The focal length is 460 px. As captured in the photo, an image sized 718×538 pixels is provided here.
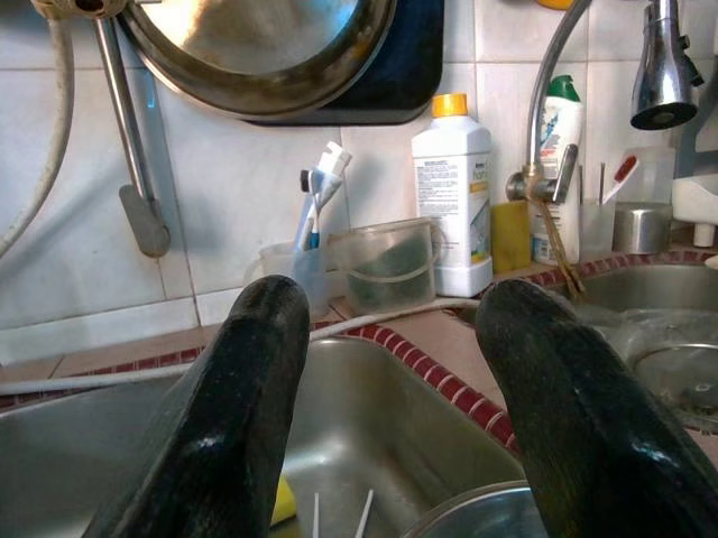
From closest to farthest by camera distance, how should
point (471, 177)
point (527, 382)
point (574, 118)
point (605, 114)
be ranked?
point (527, 382), point (471, 177), point (574, 118), point (605, 114)

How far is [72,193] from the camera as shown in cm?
43.4

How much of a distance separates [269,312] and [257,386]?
0.076 feet

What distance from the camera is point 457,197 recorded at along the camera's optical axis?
0.498 meters

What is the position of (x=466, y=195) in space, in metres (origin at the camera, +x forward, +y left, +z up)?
(0.495, -0.116, 0.080)

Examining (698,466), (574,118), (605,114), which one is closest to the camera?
(698,466)

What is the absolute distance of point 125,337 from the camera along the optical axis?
0.475 metres

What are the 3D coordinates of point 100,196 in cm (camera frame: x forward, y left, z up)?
(44.5, 25.9, 7.1)

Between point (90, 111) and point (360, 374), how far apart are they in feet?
1.201

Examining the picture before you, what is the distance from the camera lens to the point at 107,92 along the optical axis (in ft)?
1.409

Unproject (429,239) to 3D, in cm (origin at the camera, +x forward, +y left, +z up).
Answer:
(48.5, -7.4, 3.1)

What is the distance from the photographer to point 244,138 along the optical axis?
490mm

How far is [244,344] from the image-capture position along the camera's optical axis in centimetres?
7.2

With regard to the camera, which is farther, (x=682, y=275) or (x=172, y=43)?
(x=682, y=275)

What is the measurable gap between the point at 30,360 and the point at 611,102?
81.4 cm

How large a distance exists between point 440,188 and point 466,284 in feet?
0.369

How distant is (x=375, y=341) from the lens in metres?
0.445

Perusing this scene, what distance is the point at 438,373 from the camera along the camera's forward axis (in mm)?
360

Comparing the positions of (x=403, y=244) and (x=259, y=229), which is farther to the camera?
(x=259, y=229)

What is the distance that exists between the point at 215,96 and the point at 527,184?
411mm

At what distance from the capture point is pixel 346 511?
418mm

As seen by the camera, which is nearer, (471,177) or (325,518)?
(325,518)

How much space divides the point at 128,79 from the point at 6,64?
9.6cm
